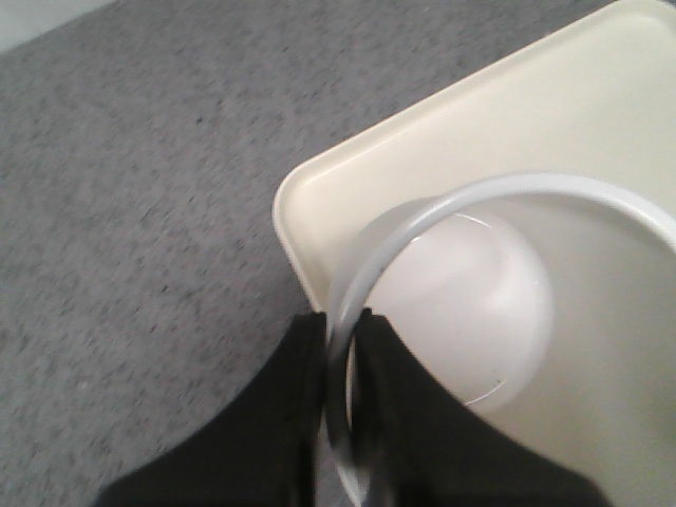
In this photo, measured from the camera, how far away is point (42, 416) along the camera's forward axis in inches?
12.66

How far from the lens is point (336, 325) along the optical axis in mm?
114

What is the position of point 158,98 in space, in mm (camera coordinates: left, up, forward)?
(134, 97, 387)

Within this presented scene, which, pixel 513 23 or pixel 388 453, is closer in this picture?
pixel 388 453

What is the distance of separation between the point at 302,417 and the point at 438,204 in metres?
0.056

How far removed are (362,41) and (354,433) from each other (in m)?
0.333

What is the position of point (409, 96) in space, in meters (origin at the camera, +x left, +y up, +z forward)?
(-0.050, 0.095, 0.369)

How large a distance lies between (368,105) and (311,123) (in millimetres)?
43

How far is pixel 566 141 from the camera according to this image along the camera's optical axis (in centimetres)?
34.4

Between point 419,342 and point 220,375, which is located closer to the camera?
point 419,342

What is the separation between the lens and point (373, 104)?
37.0cm

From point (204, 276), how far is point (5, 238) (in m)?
0.146

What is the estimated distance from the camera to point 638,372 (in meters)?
0.155

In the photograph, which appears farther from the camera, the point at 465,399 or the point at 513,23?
the point at 513,23

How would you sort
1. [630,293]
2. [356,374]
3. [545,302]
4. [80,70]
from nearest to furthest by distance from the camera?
[356,374] → [630,293] → [545,302] → [80,70]

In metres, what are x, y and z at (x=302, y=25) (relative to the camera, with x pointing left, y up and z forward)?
(0.028, 0.156, 0.397)

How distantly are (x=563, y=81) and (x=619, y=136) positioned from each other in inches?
2.07

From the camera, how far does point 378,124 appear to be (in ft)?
1.149

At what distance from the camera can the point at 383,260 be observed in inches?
4.40

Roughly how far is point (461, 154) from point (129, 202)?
23.0cm

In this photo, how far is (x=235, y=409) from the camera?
7.9 cm

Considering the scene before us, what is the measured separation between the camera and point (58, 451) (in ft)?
1.031

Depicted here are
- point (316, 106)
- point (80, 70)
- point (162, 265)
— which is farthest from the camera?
point (80, 70)
